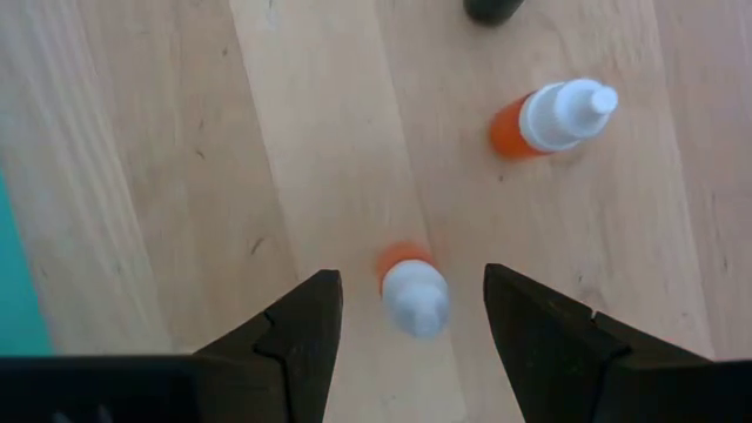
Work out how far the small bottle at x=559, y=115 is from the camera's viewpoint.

9 centimeters

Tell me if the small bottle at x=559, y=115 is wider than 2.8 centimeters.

no

